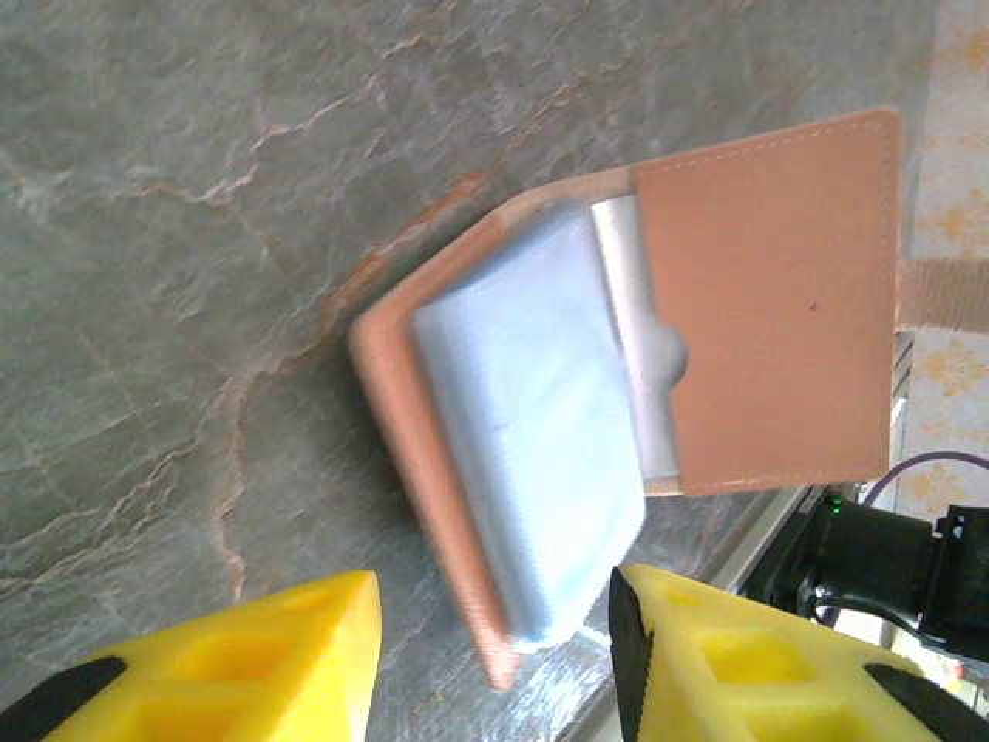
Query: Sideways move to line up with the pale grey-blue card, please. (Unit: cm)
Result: Looks like 0.7 centimeters to the right.
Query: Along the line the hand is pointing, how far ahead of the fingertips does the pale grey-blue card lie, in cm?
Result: 4.1 centimeters from the fingertips.
